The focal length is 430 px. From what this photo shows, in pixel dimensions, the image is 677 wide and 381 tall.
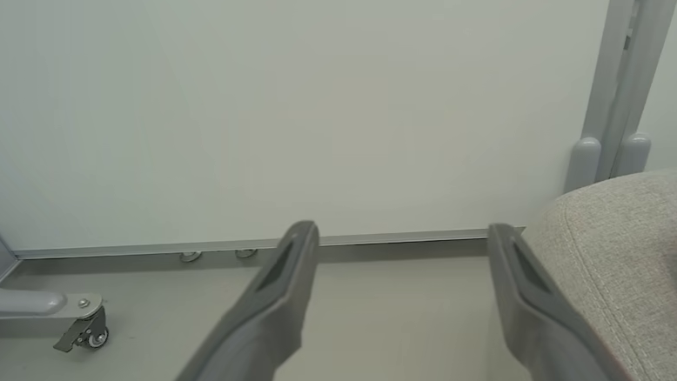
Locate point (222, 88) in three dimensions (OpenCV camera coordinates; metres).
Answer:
(-0.146, -0.131, 0.568)

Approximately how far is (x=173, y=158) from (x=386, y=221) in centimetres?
32.4

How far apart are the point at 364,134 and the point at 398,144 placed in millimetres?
49

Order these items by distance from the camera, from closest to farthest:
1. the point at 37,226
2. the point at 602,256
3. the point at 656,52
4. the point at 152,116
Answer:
1. the point at 602,256
2. the point at 656,52
3. the point at 152,116
4. the point at 37,226

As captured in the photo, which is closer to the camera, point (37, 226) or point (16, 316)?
point (16, 316)

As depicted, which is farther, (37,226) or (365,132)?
(37,226)

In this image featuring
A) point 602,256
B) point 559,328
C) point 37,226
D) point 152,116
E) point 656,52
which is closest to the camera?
point 559,328

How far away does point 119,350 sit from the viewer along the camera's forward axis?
2.189ft

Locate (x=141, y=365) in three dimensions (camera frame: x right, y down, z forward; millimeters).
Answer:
(-282, 253, 639)

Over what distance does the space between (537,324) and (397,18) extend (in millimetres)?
479

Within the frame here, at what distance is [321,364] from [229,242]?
0.255m

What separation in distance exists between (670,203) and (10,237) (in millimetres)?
917

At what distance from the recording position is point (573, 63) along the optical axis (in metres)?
0.498

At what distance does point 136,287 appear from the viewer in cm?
77.8

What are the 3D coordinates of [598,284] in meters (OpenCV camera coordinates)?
(0.161, 0.058, 0.246)

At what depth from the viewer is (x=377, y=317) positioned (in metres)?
0.643

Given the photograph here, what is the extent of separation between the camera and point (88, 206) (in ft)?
2.306

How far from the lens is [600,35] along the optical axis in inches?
18.79

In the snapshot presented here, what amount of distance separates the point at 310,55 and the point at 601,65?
14.22 inches

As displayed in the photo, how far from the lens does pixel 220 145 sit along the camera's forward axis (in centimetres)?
61.8

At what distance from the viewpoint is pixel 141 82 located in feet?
1.885

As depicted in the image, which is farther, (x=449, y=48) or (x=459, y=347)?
(x=459, y=347)

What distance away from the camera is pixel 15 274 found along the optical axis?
2.793ft
